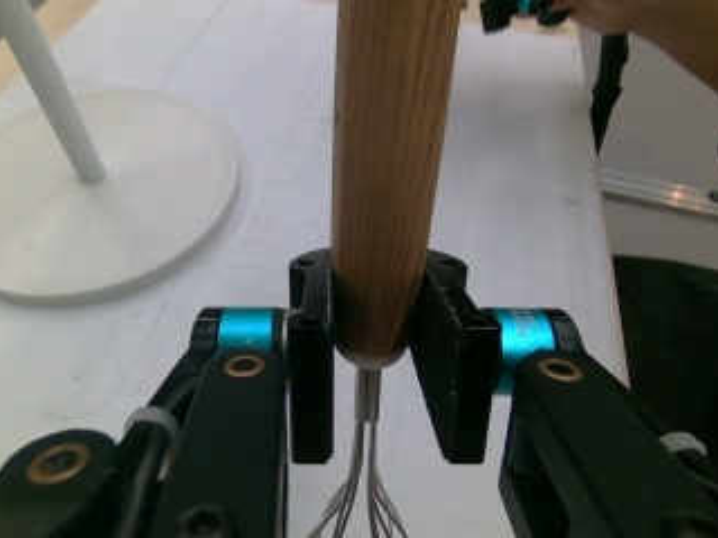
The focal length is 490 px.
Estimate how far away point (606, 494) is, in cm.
4.8
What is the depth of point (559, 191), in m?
0.360
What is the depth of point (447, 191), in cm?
35.9
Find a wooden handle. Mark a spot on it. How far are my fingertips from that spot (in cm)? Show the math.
Where the fingertips would meet: pixel (371, 296), depth ≈ 11.2 cm
Wooden handle: pixel (396, 32), depth ≈ 7.2 cm
Forward = object depth - fingertip depth = 7.2 - 11.2 = -4.0 cm
Right of the fingertips ≈ 0.0 cm
Down from the fingertips ≈ -4.2 cm
Total distance = sqrt(forward^2 + right^2 + down^2) = sqrt((-4.0)^2 + 0.0^2 + (-4.2)^2) = 5.8 cm
